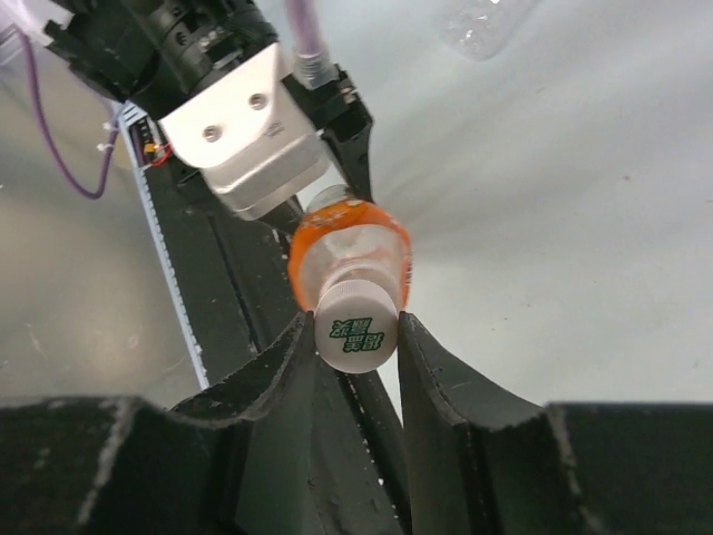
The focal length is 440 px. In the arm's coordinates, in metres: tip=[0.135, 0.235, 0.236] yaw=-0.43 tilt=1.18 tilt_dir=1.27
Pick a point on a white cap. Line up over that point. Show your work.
White cap: at (354, 314)
Spot straight below the gripper: (358, 319)
Offset right in the image: about 0.002 m
Offset up in the image: about 0.000 m
Image right, in the arm's axes = (cos(yaw), sin(yaw)) = (cos(-0.43), sin(-0.43)) = (0.909, -0.417)
Image up, in the arm's axes = (-sin(yaw), cos(yaw)) = (0.417, 0.909)
Move = offset right * image right + offset up * image up = 0.002 * (0.909, -0.417) + 0.000 * (0.417, 0.909) = (0.002, -0.001) m
New position = tip + move = (0.135, 0.235) + (0.002, -0.001) = (0.137, 0.234) m
Distance to move = sqrt(0.002^2 + (-0.001)^2) = 0.002 m
Lined up before moving (within 0.02 m)? 0.002 < 0.02, so yes
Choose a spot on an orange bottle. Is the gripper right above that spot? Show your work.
Orange bottle: at (350, 259)
Spot straight below the gripper: (358, 319)
Offset right in the image: about -0.011 m
Offset up in the image: about 0.029 m
Image right, in the arm's axes = (cos(yaw), sin(yaw)) = (cos(-0.43), sin(-0.43)) = (0.909, -0.417)
Image up, in the arm's axes = (-sin(yaw), cos(yaw)) = (0.417, 0.909)
Move = offset right * image right + offset up * image up = -0.011 * (0.909, -0.417) + 0.029 * (0.417, 0.909) = (0.002, 0.031) m
New position = tip + move = (0.135, 0.235) + (0.002, 0.031) = (0.137, 0.266) m
Distance to move = sqrt(0.002^2 + 0.031^2) = 0.031 m
Lined up (within 0.02 m)? 0.031 >= 0.02, so no
